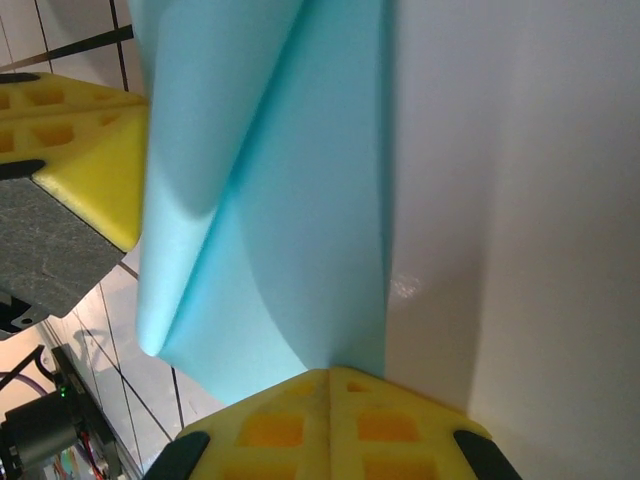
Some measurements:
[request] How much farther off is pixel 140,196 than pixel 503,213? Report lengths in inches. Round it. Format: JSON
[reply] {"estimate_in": 2}
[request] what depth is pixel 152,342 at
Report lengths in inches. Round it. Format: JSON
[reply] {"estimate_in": 6}
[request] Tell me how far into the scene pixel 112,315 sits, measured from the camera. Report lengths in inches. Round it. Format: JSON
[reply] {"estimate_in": 10}
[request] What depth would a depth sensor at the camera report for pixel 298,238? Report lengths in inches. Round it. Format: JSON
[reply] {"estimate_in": 4}
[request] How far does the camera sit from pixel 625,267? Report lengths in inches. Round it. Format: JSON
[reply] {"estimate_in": 2}
